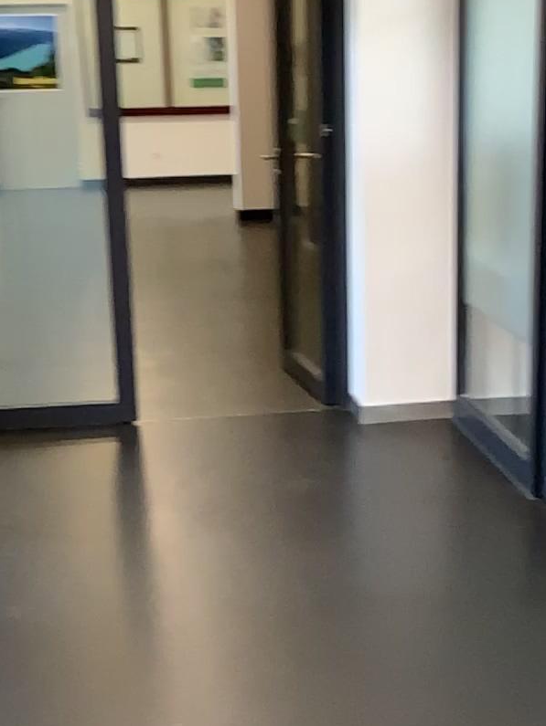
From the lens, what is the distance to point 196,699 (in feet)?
11.8

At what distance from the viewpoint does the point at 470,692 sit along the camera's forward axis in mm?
3589

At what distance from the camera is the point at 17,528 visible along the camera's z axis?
190 inches

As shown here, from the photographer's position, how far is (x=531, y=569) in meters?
4.34
